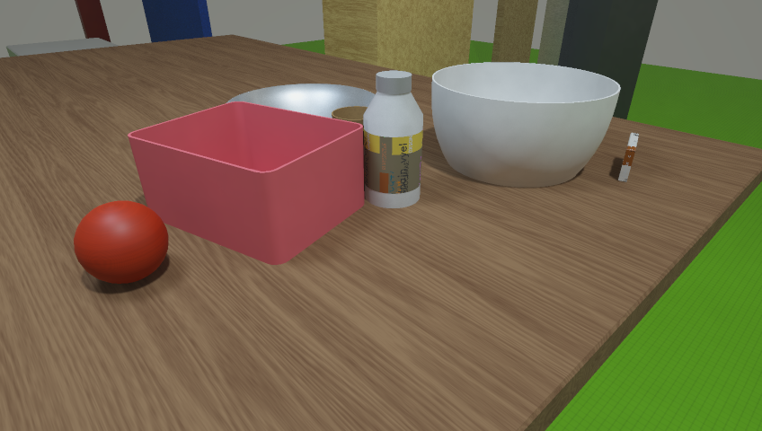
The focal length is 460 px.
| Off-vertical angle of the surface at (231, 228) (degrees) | 0 |
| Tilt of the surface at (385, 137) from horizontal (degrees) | 89 |
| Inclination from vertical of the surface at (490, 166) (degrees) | 21 |
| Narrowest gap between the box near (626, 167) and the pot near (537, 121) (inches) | 0.9 |
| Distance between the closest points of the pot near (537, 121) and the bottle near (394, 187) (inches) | 1.7 |
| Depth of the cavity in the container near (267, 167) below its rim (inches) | 2.8 |
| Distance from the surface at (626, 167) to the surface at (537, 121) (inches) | 5.0 |
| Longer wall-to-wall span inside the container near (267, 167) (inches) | 6.0 |
